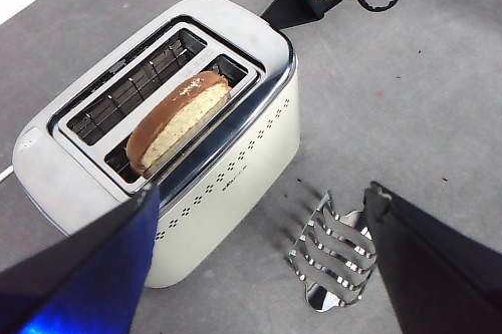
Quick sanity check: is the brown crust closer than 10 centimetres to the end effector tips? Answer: no
